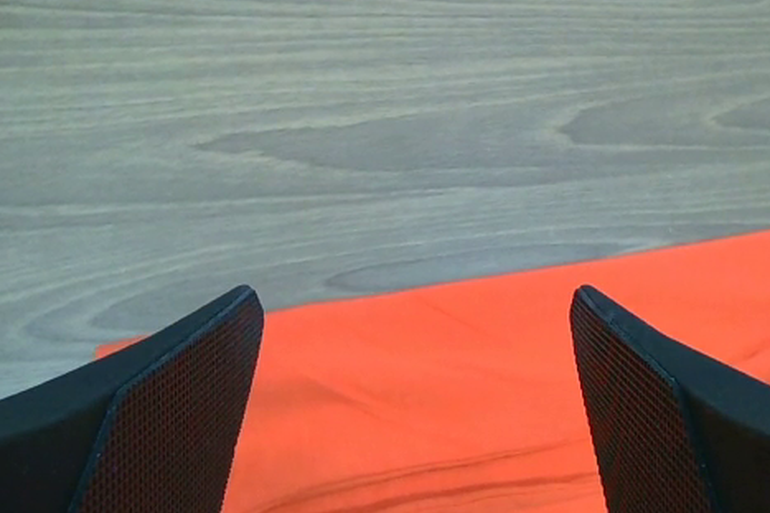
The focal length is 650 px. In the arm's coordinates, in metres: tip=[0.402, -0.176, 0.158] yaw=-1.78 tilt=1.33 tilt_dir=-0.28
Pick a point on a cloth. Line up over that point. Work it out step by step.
Cloth: pixel (414, 464)
Where the gripper would land: (338, 403)
Error right in the image ≈ 0.034 m
Error up in the image ≈ -0.024 m
Image right, in the arm's axes = (cos(yaw), sin(yaw)) = (cos(-1.78), sin(-1.78)) = (-0.208, -0.978)
Image up, in the arm's axes = (-sin(yaw), cos(yaw)) = (0.978, -0.208)
Move = error right × image right + error up × image up = 0.034 × (-0.208, -0.978) + (-0.024) × (0.978, -0.208) = (-0.031, -0.028) m
Goal = tip + move = (0.402, -0.176) + (-0.031, -0.028) = (0.371, -0.204) m
Length of the move = √((-0.031)² + (-0.028)²) = 0.042 m
Already lined up (within 0.02 m)? 0.042 ≥ 0.02, so no
